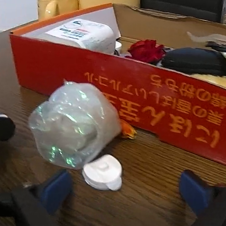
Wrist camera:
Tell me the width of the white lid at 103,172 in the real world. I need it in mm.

29mm

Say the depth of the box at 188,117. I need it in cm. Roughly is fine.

17cm

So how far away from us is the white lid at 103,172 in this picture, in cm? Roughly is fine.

16cm

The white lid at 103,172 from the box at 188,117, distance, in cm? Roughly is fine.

8cm

